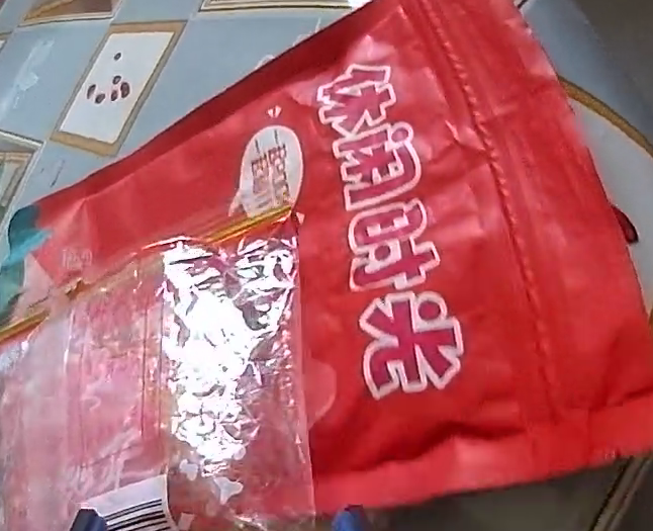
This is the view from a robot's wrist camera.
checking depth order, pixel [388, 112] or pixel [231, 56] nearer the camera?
I'd say pixel [388, 112].
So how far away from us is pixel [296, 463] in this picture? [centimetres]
Around 12.3 centimeters.
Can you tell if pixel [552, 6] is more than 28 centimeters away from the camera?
no
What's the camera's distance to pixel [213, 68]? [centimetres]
Maybe 21.4 centimeters.
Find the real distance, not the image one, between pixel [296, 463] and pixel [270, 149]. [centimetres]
My estimate is 8.9 centimeters.
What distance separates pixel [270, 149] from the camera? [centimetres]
Looks like 17.3 centimeters.
